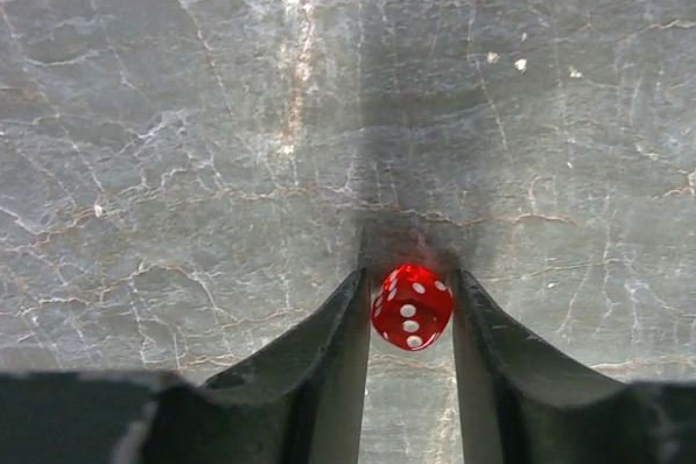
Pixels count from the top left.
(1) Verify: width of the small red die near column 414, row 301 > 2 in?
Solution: no
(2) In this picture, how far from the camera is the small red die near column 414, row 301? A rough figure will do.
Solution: I'd say 14 cm.
